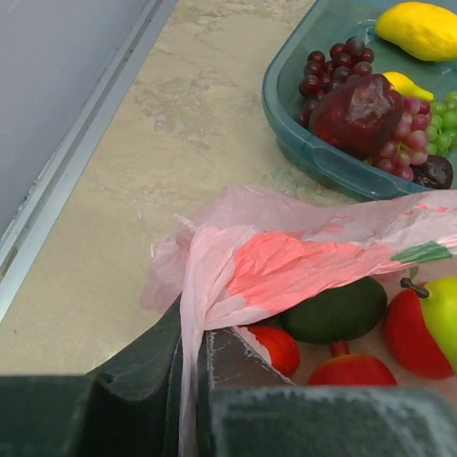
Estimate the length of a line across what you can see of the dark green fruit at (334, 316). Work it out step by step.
Actual size ≈ 8.9 cm
Edges: (288, 331), (387, 299)
Apparent size = sqrt((387 - 288)^2 + (331 - 299)^2) = 104 px
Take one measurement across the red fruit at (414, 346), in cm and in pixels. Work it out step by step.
Actual size ≈ 6.7 cm
Edges: (393, 300), (429, 379)
Apparent size = sqrt((429 - 393)^2 + (379 - 300)^2) = 87 px
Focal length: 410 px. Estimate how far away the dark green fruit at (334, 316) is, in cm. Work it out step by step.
Depth = focal length * actual size / apparent size = 410 * 8.9 / 104 = 35.1 cm
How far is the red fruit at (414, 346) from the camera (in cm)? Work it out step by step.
Depth = focal length * actual size / apparent size = 410 * 6.7 / 87 = 31.6 cm
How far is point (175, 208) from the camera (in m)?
0.434
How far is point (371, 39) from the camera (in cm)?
57.2
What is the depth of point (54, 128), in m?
0.480
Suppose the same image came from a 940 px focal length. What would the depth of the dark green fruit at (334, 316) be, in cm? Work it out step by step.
Depth = focal length * actual size / apparent size = 940 * 8.9 / 104 = 80.4 cm
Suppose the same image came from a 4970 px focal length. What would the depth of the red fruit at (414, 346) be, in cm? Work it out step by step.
Depth = focal length * actual size / apparent size = 4970 * 6.7 / 87 = 382.7 cm
